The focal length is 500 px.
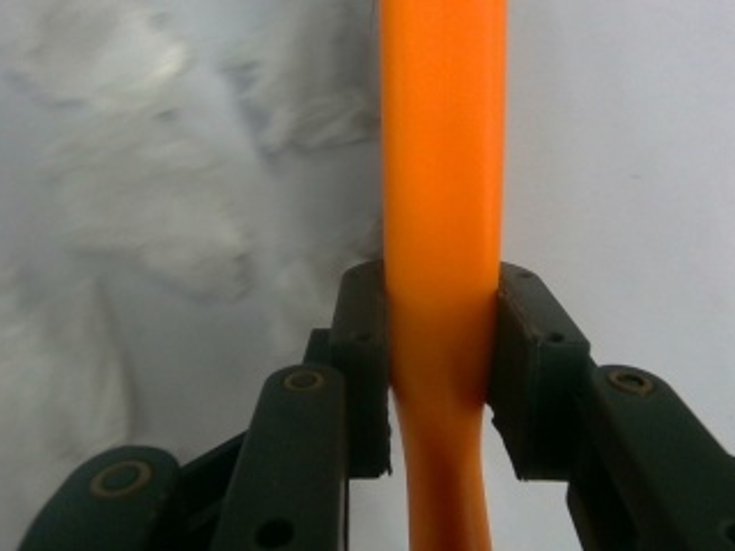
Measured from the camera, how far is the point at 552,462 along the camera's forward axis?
7.7 centimetres

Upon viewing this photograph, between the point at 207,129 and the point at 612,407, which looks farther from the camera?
the point at 207,129

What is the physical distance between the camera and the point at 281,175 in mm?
144

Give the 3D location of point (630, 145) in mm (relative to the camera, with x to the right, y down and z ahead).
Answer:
(92, -45, 169)

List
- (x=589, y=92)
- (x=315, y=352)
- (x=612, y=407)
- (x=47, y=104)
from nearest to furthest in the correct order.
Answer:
(x=612, y=407) → (x=315, y=352) → (x=47, y=104) → (x=589, y=92)

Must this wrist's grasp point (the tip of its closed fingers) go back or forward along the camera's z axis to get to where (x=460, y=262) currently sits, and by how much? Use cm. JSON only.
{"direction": "back", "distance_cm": 2.4}

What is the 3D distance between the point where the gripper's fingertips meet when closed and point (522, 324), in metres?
0.034

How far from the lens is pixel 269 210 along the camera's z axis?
14.4 cm

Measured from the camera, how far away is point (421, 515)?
101mm

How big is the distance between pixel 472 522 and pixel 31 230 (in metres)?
0.131

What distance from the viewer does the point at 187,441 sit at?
5.80 inches

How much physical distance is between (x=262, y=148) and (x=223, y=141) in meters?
0.011

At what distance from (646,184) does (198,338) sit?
0.158 meters

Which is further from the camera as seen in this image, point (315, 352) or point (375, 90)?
point (375, 90)

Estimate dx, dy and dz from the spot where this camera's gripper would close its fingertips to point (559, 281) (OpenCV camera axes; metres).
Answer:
(0.052, -0.004, 0.057)

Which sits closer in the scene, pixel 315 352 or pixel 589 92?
pixel 315 352

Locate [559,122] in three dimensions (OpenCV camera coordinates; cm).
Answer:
(6.4, -5.1, 16.3)

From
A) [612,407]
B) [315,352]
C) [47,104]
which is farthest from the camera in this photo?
[47,104]

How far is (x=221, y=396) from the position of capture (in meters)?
0.148

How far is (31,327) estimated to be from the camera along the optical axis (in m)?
0.137

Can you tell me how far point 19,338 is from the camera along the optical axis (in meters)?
0.137

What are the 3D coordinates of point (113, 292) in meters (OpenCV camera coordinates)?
(-0.069, 0.005, 0.140)

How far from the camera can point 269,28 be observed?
0.464 feet

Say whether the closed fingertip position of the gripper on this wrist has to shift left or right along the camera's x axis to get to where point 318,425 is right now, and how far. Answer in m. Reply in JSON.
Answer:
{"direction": "left", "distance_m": 0.020}

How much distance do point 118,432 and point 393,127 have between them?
11.6 centimetres

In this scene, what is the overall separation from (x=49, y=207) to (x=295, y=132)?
68 millimetres

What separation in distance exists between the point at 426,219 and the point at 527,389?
0.107 ft
